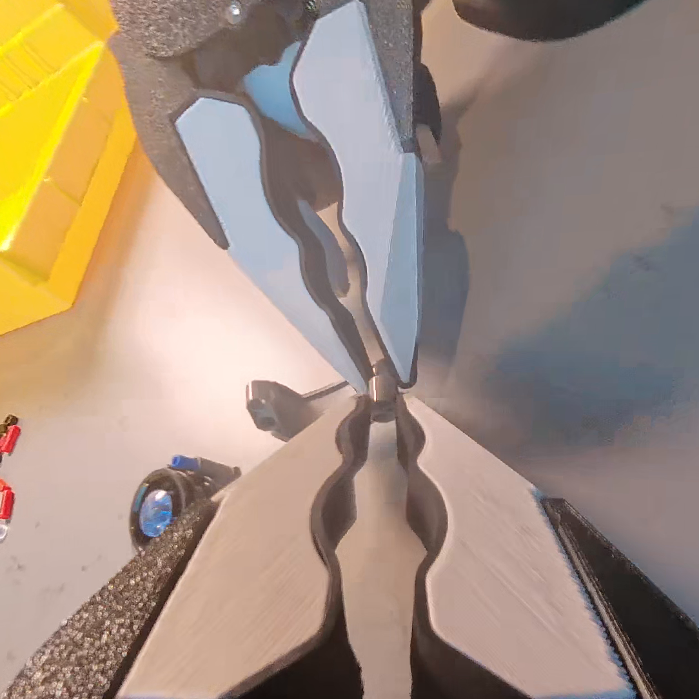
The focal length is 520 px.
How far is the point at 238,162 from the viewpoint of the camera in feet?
0.572

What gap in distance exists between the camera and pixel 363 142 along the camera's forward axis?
0.528 feet

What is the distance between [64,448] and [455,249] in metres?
0.226

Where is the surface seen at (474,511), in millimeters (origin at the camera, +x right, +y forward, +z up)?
(23, 89, -30)

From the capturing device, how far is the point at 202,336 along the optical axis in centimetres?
27.7

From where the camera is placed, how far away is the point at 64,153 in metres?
0.373

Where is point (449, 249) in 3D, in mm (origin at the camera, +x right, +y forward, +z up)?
(42, 223, 38)

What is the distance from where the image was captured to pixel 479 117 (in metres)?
0.260

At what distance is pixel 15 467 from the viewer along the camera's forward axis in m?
0.299

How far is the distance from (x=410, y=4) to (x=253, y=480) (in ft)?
0.432

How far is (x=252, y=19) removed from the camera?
0.564 feet

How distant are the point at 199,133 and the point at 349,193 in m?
0.052

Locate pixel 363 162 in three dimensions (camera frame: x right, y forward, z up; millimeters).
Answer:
(5, 161, 50)

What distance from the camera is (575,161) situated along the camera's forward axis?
215 millimetres

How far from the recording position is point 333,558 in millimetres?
94
